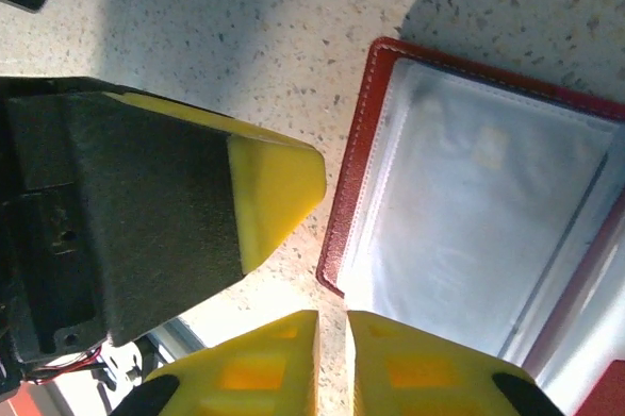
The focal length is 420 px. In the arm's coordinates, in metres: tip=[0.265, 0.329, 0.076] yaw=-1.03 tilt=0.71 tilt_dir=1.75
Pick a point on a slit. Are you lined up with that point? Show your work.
Slit: pixel (553, 255)
Where the gripper would land if lowered vertically: (435, 254)
Error right in the picture: about 0.033 m
Error up in the picture: about 0.007 m
Picture right, in the arm's axes = (cos(yaw), sin(yaw)) = (cos(-1.03), sin(-1.03)) = (0.515, -0.857)
Picture up, in the arm's axes = (-sin(yaw), cos(yaw)) = (0.857, 0.515)
Move = error right * picture right + error up * picture up = 0.033 * (0.515, -0.857) + 0.007 * (0.857, 0.515) = (0.023, -0.025) m
Goal = tip + move = (0.265, 0.329) + (0.023, -0.025) = (0.288, 0.304) m
Length of the move = sqrt(0.023^2 + (-0.025)^2) = 0.034 m
Lined up (within 0.02 m)? 0.034 >= 0.02, so no
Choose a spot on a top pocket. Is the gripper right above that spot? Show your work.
Top pocket: pixel (484, 226)
Where the gripper would land if lowered vertically: (435, 254)
Error right in the picture: about 0.014 m
Error up in the picture: about 0.012 m
Picture right, in the arm's axes = (cos(yaw), sin(yaw)) = (cos(-1.03), sin(-1.03)) = (0.515, -0.857)
Picture up, in the arm's axes = (-sin(yaw), cos(yaw)) = (0.857, 0.515)
Move = error right * picture right + error up * picture up = 0.014 * (0.515, -0.857) + 0.012 * (0.857, 0.515) = (0.017, -0.006) m
Goal = tip + move = (0.265, 0.329) + (0.017, -0.006) = (0.282, 0.323) m
Length of the move = sqrt(0.017^2 + (-0.006)^2) = 0.018 m
Lined up (within 0.02 m)? 0.018 < 0.02, so yes
